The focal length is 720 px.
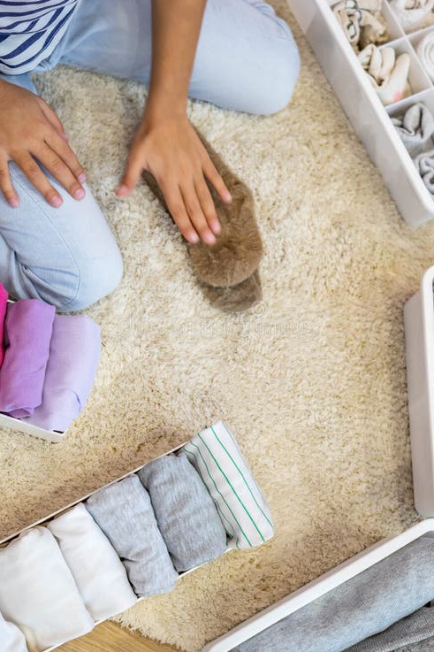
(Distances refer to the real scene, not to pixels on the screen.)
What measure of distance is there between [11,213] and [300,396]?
526mm

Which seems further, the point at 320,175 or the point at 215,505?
the point at 320,175

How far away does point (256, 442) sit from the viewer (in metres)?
1.14

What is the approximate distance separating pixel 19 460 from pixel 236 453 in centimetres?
34

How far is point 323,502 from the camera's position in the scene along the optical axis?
3.74 feet

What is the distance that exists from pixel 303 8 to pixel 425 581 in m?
0.93

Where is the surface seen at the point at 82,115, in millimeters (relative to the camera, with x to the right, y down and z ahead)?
(-221, -346, 1180)

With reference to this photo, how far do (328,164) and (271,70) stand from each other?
190mm

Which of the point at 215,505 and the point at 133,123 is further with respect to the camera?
the point at 133,123

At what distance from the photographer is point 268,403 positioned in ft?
3.78

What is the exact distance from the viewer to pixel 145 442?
1116 millimetres

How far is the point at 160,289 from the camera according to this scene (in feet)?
3.79

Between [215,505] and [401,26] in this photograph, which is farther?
[401,26]

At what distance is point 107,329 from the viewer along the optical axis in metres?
1.13

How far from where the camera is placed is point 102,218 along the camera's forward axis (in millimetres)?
1082

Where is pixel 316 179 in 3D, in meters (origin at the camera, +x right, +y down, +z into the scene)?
(0.17, -0.25, 1.23)

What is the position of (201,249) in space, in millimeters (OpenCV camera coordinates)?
(-23, -118, 1112)

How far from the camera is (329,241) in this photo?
1.22 metres

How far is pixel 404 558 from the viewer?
3.33 ft

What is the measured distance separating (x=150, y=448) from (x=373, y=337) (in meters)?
0.41
